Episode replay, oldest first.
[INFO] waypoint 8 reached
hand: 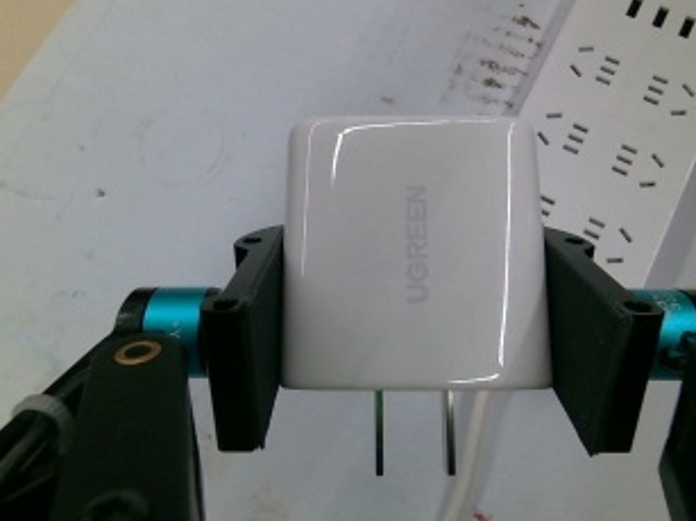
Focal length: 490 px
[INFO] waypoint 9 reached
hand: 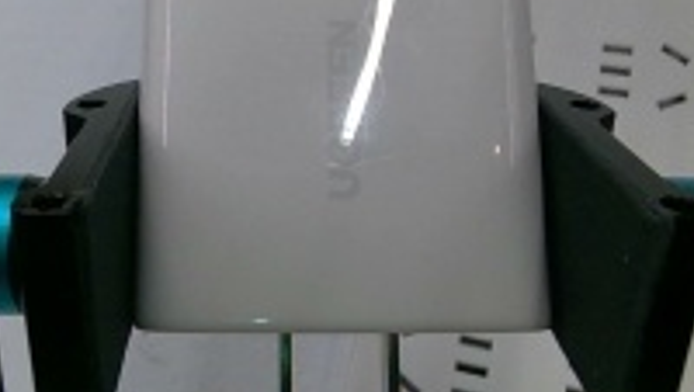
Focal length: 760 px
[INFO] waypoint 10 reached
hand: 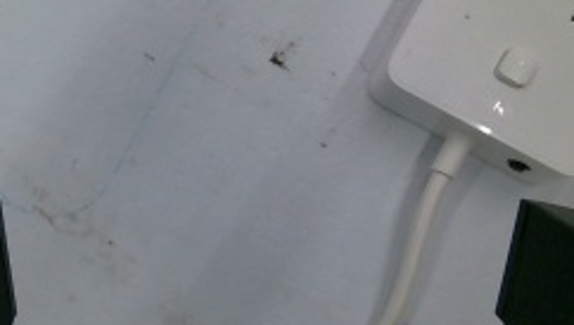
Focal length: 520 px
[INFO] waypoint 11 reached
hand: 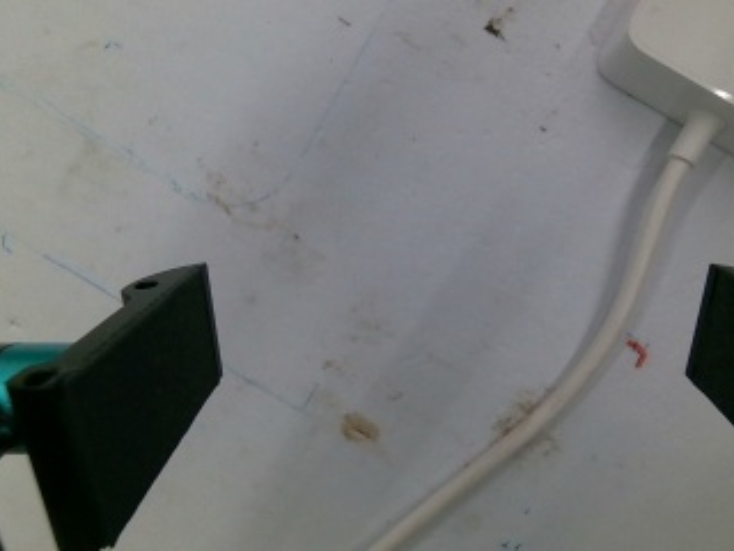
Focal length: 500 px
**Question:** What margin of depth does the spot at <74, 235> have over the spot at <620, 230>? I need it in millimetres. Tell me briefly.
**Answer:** Looks like 32mm.

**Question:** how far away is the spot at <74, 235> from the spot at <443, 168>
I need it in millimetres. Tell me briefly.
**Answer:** About 154mm.

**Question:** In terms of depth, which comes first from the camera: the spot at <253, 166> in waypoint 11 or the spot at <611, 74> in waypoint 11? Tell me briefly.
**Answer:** The spot at <611, 74> in waypoint 11 is closer.

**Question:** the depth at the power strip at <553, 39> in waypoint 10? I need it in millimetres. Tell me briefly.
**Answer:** Around 215mm.

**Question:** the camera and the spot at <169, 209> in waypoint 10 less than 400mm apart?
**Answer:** yes

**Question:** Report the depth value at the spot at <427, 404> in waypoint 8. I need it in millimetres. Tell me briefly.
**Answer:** About 245mm from the camera.

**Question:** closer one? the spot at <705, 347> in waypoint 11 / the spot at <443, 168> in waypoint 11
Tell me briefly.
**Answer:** The spot at <705, 347> in waypoint 11 is closer.

